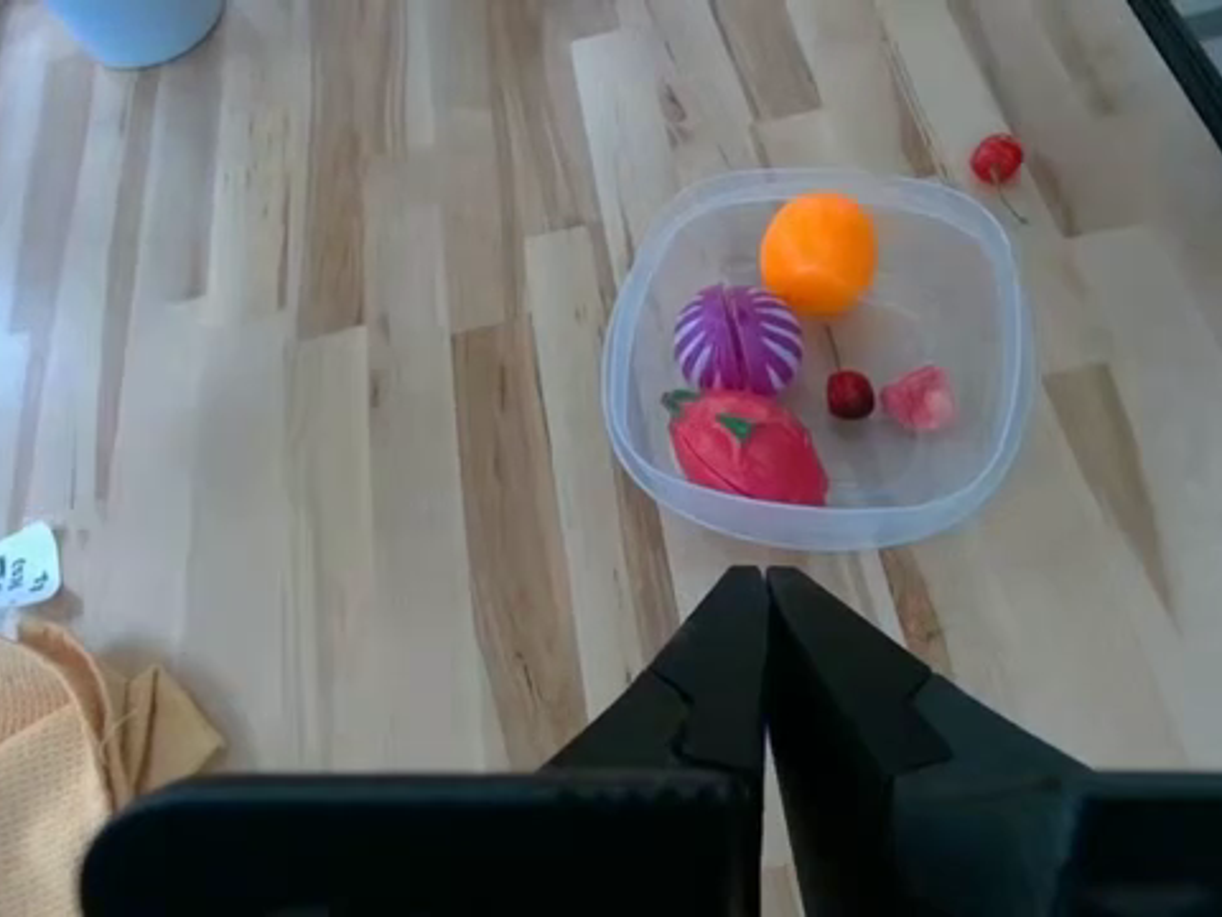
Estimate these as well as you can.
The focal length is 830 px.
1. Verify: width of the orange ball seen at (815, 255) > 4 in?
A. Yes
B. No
B
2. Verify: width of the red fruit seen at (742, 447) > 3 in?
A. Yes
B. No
B
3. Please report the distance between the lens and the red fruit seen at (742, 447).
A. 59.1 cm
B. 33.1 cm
B
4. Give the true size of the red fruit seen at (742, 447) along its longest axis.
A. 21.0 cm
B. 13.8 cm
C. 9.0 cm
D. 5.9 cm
D
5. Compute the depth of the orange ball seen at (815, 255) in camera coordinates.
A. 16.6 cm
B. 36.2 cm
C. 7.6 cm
B
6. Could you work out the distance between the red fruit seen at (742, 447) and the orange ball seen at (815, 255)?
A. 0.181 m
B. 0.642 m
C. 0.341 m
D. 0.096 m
D
